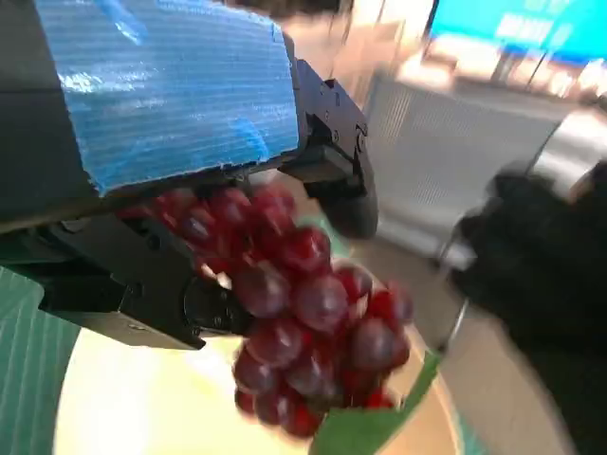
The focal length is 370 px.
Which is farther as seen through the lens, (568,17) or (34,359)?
(568,17)

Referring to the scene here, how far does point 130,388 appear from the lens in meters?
0.245

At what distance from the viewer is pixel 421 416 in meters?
0.240

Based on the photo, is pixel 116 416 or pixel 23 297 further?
pixel 23 297

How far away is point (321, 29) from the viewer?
1.703 m

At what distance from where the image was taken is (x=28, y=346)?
281 millimetres

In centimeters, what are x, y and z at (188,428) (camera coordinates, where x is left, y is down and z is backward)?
(7.6, 13.2, -24.5)

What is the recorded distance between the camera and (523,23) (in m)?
1.008

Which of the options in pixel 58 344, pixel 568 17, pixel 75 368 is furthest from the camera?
pixel 568 17

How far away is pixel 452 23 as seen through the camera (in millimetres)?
1057

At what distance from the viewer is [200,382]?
0.272 metres

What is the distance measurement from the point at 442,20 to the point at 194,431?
1.200 m

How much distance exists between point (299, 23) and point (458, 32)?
28.92 inches

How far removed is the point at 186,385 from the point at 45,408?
90mm

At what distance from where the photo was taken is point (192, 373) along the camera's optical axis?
0.903ft

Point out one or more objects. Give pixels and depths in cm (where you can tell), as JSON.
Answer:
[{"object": "plate", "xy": [132, 408], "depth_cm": 24.1}, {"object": "grapes", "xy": [303, 340]}]

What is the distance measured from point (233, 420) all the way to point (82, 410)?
0.095m

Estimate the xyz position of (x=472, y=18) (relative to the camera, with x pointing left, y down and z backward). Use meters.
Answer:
(-0.481, -0.597, -1.039)
